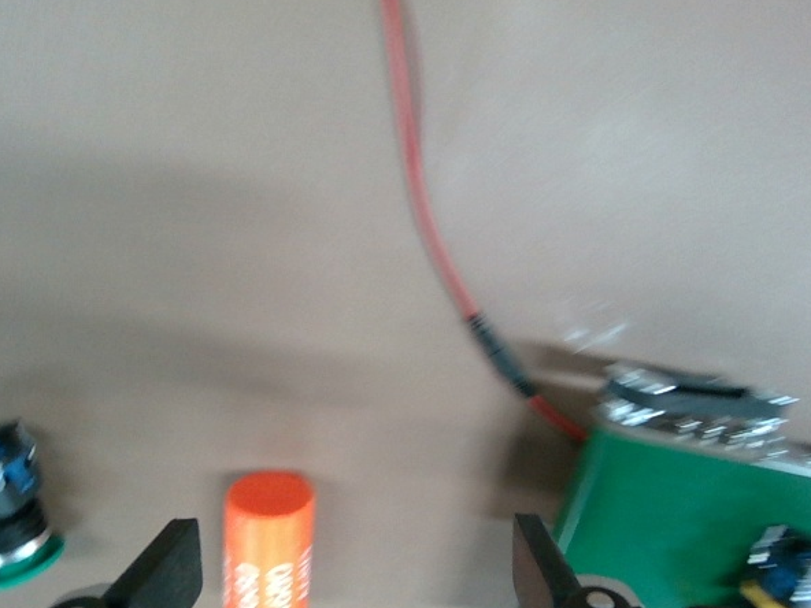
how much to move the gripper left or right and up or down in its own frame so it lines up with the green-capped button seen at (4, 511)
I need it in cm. 18.5 centimeters left, then 3.9 centimeters down
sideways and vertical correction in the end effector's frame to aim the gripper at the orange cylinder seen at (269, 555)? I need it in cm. 5.4 centimeters left, then 6.4 centimeters down
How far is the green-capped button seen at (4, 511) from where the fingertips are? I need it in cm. around 21.3 centimeters
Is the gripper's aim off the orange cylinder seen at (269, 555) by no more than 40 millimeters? no
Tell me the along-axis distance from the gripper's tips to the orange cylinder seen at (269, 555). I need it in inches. around 4.0 inches
